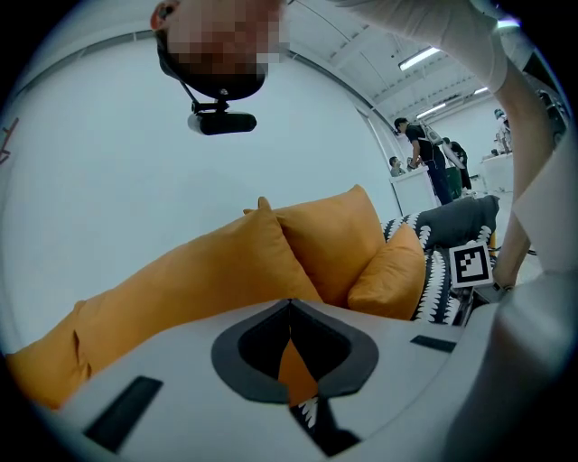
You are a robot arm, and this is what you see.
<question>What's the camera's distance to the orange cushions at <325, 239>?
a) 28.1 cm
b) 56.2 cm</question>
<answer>a</answer>
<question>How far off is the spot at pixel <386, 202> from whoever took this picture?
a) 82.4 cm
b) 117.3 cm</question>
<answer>b</answer>
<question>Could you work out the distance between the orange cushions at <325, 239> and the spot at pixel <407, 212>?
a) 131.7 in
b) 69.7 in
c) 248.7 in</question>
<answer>b</answer>
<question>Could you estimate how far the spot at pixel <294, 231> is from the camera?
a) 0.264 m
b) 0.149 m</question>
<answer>a</answer>
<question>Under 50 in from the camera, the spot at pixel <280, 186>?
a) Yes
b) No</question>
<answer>a</answer>
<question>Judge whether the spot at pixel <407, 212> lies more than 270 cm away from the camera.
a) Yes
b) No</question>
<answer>b</answer>
